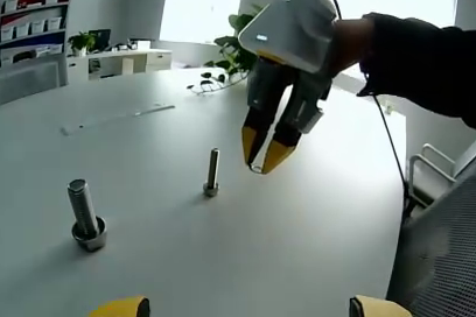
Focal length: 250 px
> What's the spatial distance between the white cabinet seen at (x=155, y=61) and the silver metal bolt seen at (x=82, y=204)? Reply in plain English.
About 159.9 inches, straight-line.
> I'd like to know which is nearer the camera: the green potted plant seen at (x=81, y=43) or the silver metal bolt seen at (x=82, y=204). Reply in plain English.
I'd say the silver metal bolt.
